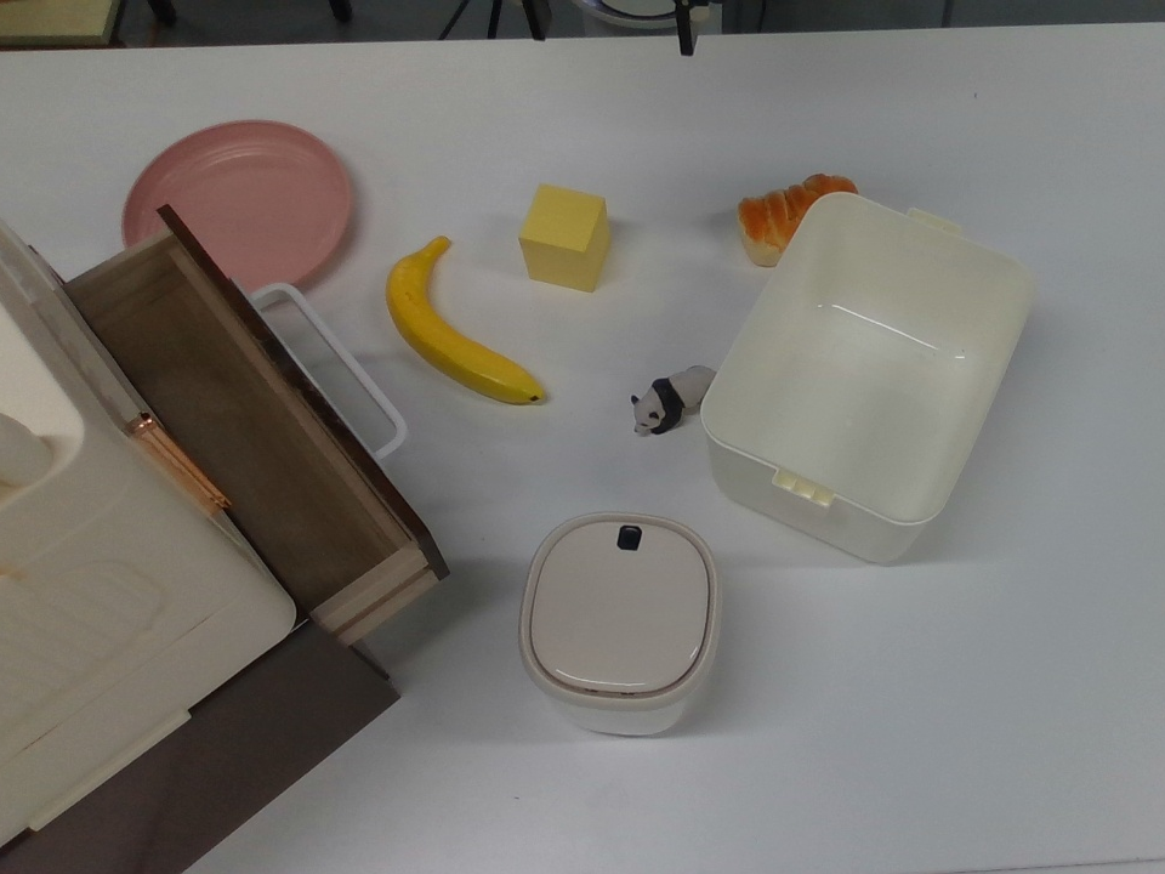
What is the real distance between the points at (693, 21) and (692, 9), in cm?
0.9
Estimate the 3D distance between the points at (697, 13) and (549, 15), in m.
0.102
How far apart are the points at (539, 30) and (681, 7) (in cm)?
9.8
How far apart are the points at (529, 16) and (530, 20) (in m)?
0.003
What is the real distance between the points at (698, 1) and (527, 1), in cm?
10.4
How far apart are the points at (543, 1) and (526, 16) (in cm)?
1.3
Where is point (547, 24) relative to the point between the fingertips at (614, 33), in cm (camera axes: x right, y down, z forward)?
-4.1, -0.6, 0.3
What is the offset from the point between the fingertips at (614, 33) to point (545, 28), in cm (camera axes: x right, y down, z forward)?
-4.2, -0.3, 0.1
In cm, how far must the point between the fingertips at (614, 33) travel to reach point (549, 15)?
4.3
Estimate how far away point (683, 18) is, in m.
0.626
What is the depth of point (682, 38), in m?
0.640
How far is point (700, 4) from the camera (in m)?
0.631
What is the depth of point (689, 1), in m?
0.611
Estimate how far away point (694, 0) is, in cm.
61.6
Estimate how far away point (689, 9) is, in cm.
62.3
